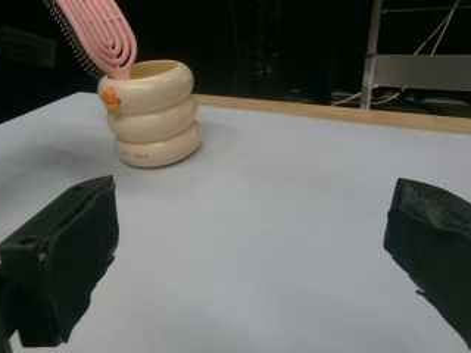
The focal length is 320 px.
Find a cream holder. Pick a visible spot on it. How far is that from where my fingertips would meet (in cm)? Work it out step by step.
Where the fingertips would meet: at (244, 194), depth: about 11.2 cm
Cream holder: at (149, 100), depth: about 31.3 cm
Ahead = object depth - fingertip depth = 31.3 - 11.2 = 20.1 cm
Right of the fingertips: about -7.7 cm
Down from the fingertips: about -8.0 cm
Distance = sqrt(ahead^2 + right^2 + down^2) = sqrt(20.1^2 + (-7.7)^2 + (-8.0)^2) = 23.0 cm
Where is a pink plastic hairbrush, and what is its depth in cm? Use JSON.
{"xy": [91, 21], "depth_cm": 31.6}
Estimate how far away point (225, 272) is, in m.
0.223
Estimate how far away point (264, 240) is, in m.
0.246
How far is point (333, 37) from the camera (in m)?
1.561
